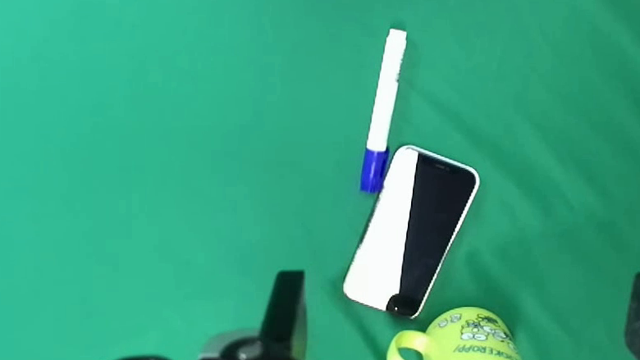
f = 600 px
Estimate depth: pixel (432, 46). Report lengths in centimeters. Roughly is fine. Answer: 48
Pixel (96, 36) is how far from the camera? Report lengths in centimeters. Roughly is fine. Answer: 50
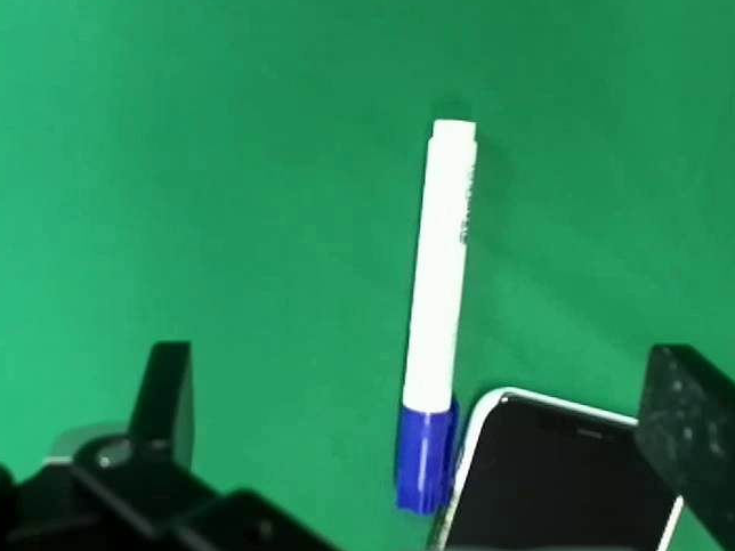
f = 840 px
Estimate depth: pixel (306, 413). Report lengths in centimeters. Roughly is fine. Answer: 29
Pixel (142, 250) is how far from the camera? Report lengths in centimeters. Roughly is fine. Answer: 28
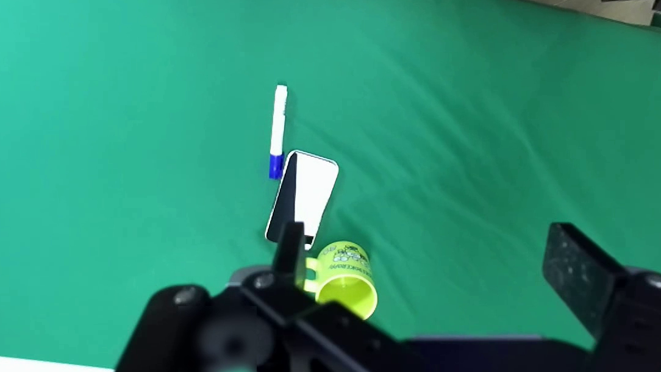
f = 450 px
Estimate depth: pixel (201, 7). Report lengths in centimeters. Roughly is fine. Answer: 56
Pixel (530, 46) is how far from the camera? Report lengths in centimeters. Roughly is fine. Answer: 59
